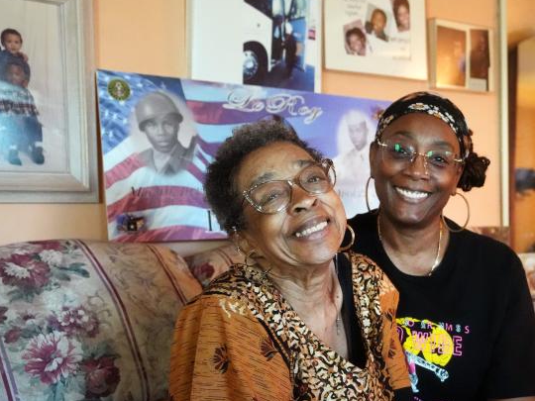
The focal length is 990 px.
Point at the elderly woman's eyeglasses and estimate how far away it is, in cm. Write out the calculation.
Position in the image: (284, 187)
Edges: (249, 202), (334, 171)
Apparent size = sqrt((334 - 249)**2 + (202 - 171)**2) = 90 px
Real size ~ 13.2 cm
Depth = focal length * real size / apparent size = 990 * 13.2 / 90 = 145.2 cm
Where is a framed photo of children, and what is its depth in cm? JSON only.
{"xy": [373, 23], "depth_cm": 229.9}
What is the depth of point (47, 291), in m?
1.639
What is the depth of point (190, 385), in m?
1.364
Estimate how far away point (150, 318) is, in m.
1.710
